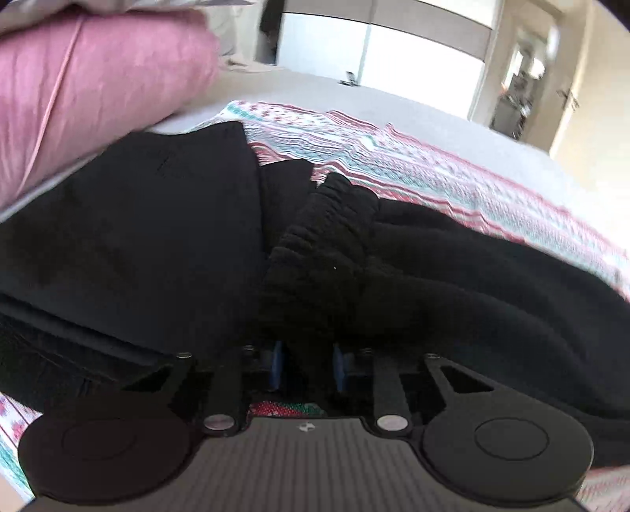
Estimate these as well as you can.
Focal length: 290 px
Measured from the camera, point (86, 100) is 27.3 cm away.
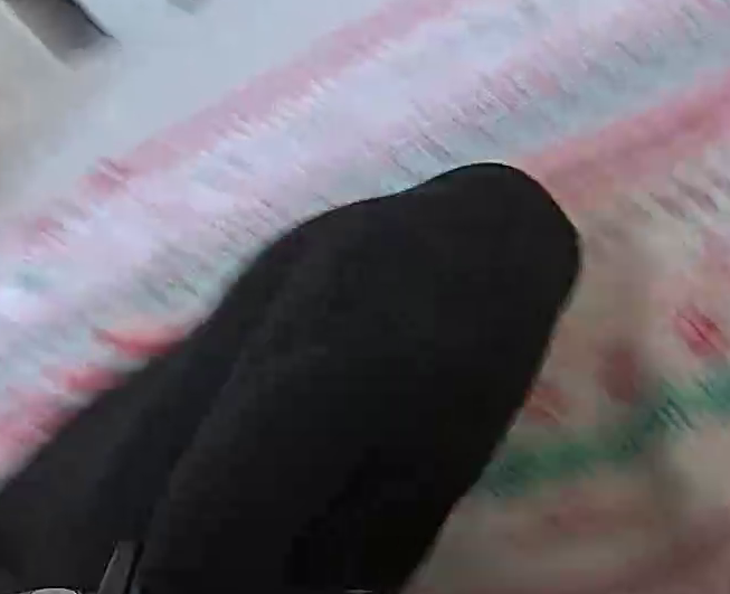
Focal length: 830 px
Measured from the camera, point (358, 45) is 66.3 cm away.
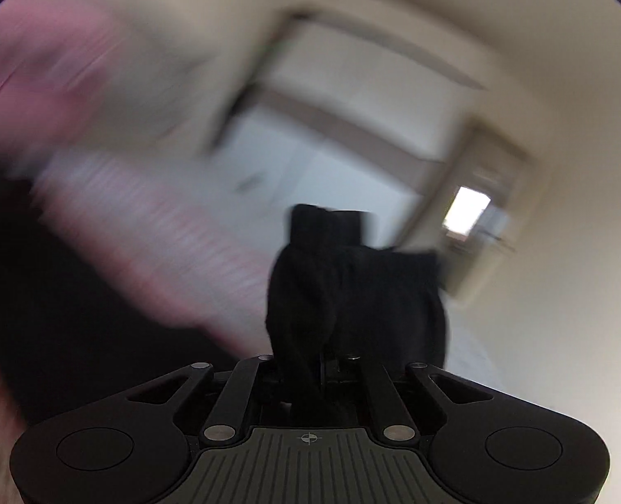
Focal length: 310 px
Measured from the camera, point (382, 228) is 212.1 cm away.
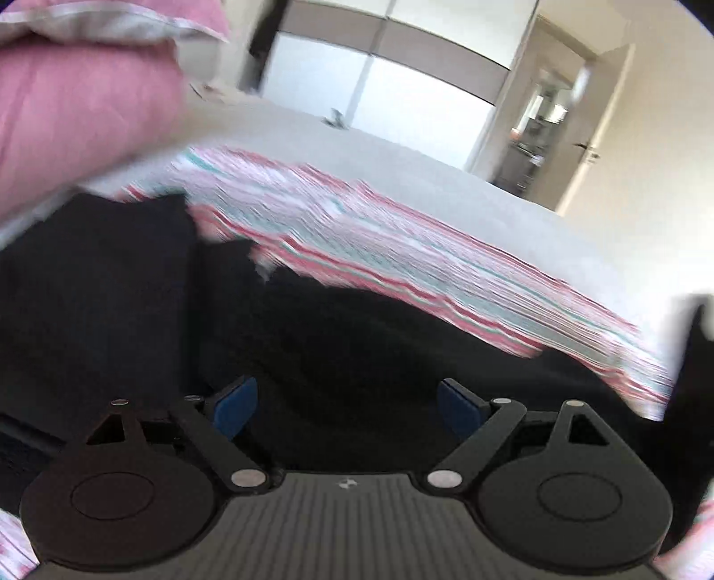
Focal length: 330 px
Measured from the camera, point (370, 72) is 172.0 cm away.
